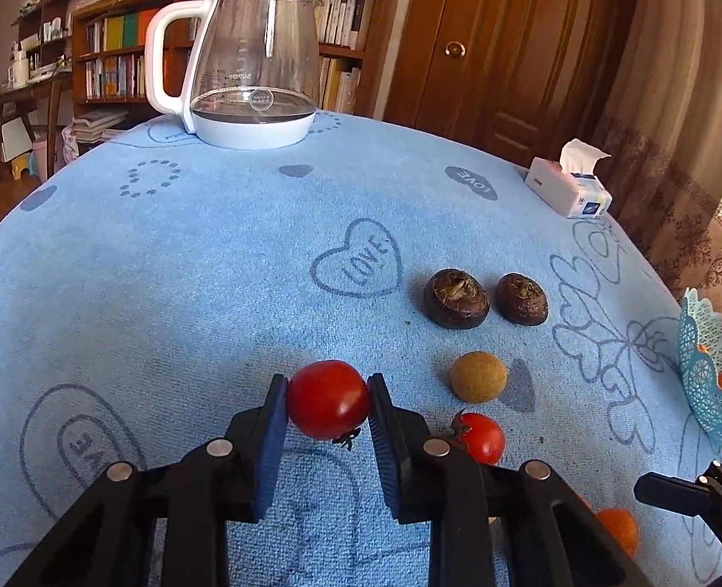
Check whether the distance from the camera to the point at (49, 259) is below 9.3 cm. No.
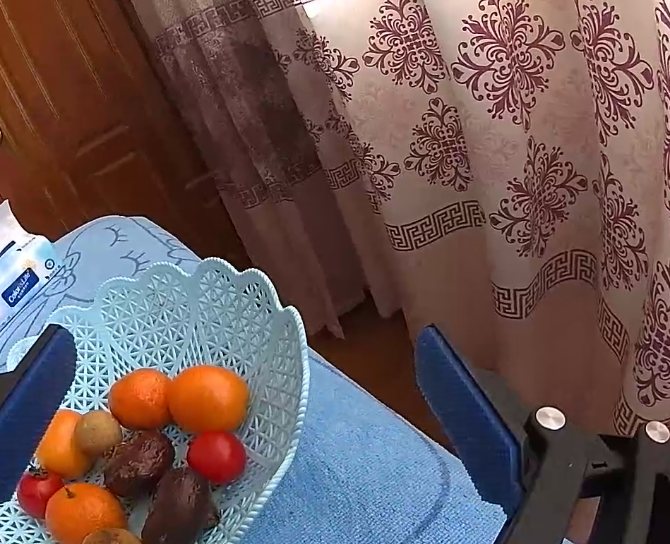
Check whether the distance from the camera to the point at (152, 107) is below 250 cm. Yes.
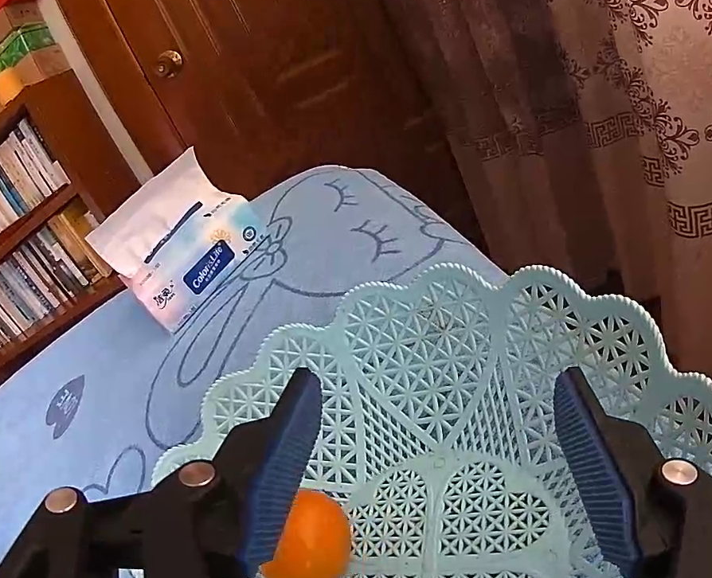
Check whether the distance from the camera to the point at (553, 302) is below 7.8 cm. No.
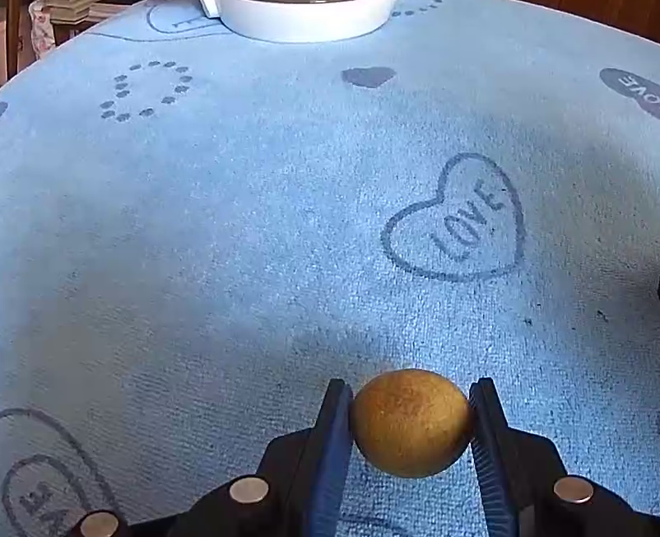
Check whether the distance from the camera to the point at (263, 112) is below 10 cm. No.
